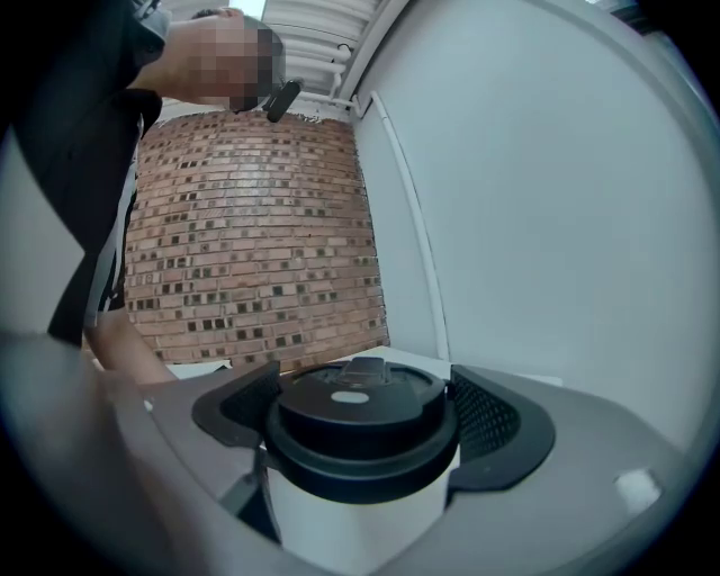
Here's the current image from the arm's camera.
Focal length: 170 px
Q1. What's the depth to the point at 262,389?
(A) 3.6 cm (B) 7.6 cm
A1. B

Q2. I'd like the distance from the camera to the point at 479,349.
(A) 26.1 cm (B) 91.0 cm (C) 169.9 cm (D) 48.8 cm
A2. D

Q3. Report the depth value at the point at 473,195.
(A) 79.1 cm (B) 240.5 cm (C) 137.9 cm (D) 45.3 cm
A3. D

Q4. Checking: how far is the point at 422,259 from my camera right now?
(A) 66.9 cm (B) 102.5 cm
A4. A

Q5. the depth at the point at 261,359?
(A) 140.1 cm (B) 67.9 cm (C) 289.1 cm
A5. B

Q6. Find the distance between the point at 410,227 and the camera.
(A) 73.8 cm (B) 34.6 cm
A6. A

